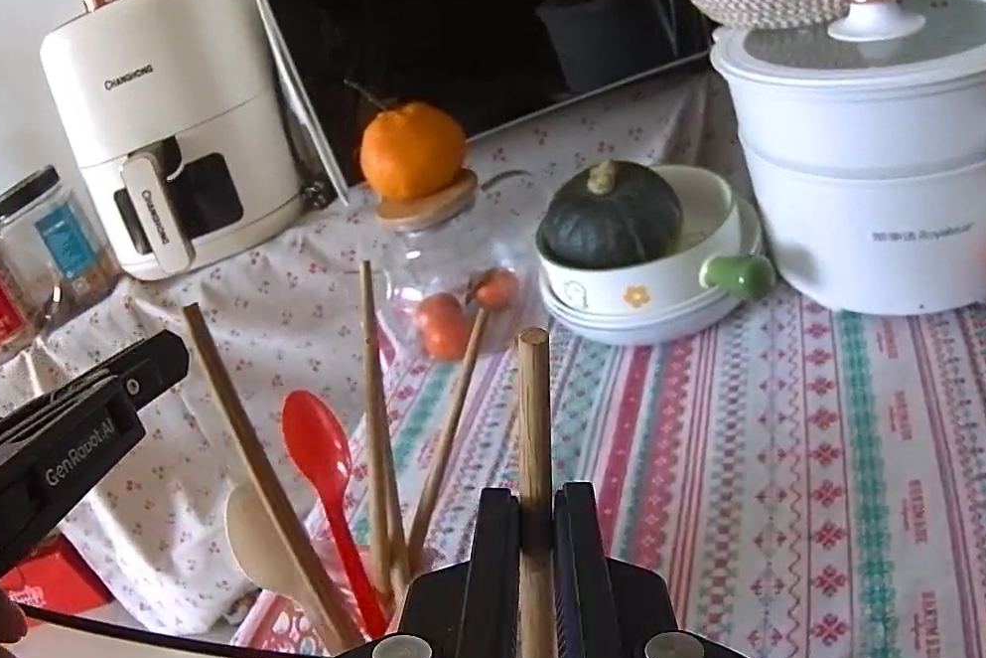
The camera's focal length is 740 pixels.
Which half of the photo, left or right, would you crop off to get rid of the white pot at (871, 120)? right
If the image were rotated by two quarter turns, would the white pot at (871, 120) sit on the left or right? left
